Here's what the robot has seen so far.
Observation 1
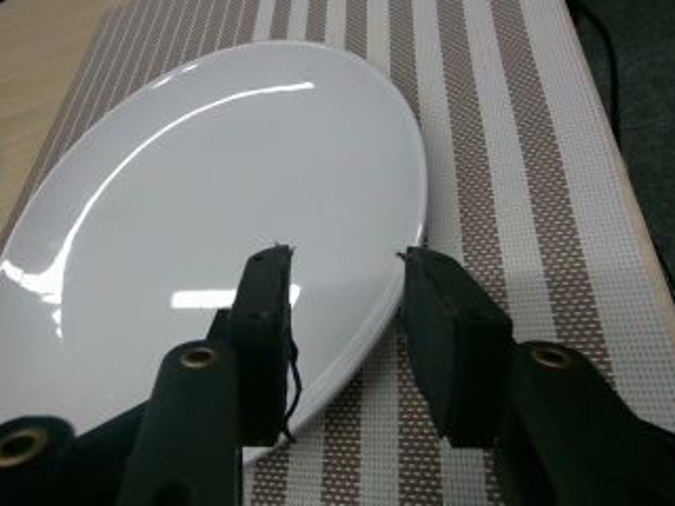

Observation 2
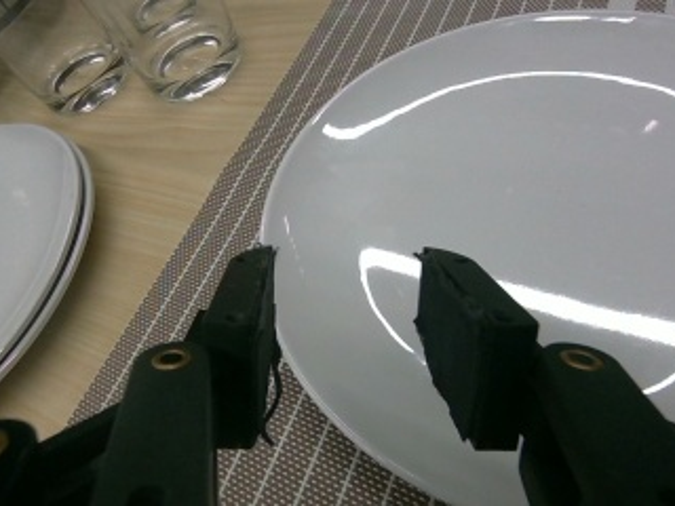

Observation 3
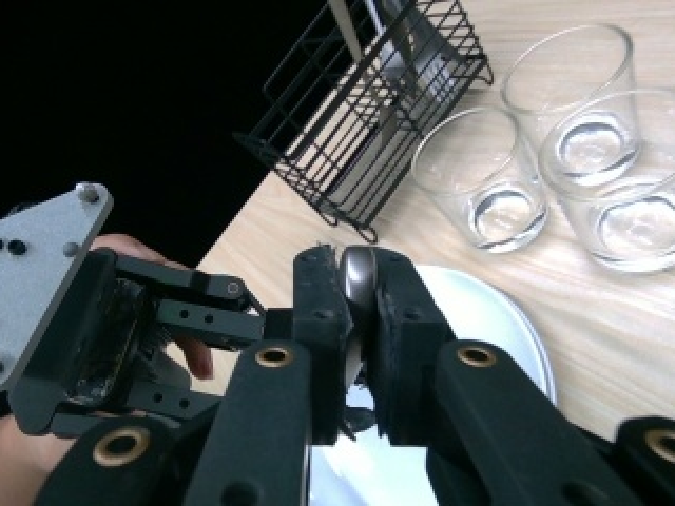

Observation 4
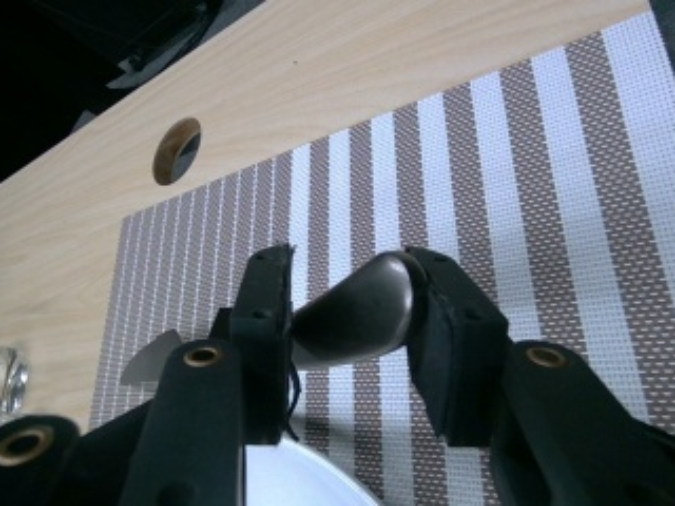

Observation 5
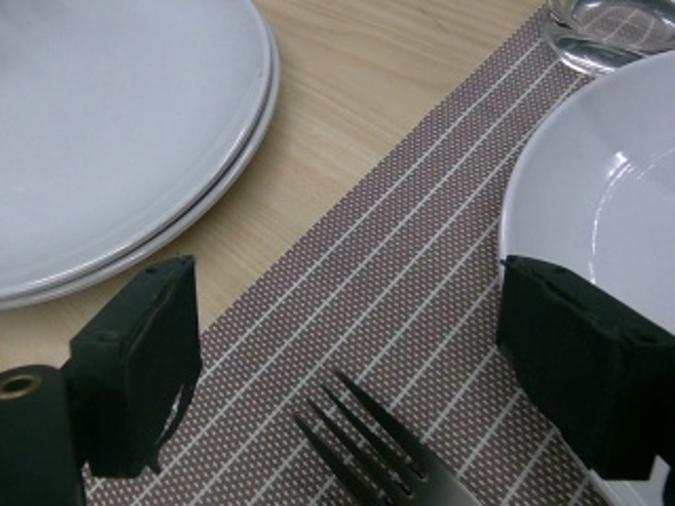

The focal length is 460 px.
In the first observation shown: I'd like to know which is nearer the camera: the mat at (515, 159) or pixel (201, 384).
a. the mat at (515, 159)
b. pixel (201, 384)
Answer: b
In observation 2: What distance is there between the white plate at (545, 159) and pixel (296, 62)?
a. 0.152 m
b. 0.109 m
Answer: a
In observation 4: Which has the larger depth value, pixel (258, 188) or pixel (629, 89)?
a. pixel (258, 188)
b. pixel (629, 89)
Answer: a
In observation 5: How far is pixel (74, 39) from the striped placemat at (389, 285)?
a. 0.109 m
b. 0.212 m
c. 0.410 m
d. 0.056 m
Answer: b
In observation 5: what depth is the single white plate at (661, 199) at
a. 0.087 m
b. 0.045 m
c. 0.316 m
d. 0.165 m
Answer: d
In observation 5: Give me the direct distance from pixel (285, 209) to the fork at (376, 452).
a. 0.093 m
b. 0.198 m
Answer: a
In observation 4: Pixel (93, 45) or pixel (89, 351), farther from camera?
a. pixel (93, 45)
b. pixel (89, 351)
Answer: a
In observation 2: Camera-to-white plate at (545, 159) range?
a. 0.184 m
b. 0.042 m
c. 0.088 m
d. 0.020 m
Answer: a
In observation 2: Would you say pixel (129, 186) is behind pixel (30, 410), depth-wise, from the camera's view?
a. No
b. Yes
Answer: b
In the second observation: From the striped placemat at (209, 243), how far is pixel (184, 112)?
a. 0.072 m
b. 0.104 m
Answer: b
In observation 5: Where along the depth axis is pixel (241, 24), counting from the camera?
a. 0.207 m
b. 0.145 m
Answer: a
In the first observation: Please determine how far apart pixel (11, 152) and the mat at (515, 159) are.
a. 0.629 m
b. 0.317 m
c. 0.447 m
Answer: b
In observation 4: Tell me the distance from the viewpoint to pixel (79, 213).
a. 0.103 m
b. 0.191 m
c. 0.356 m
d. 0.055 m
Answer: c
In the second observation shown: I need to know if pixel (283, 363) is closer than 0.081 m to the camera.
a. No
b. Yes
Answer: a
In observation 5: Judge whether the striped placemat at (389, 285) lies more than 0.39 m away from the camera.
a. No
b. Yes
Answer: a
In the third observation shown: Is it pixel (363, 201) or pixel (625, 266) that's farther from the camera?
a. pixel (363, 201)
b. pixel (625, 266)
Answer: a
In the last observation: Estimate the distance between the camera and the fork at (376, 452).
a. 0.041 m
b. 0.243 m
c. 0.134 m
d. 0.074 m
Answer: c
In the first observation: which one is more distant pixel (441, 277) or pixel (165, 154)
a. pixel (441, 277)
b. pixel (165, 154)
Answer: b
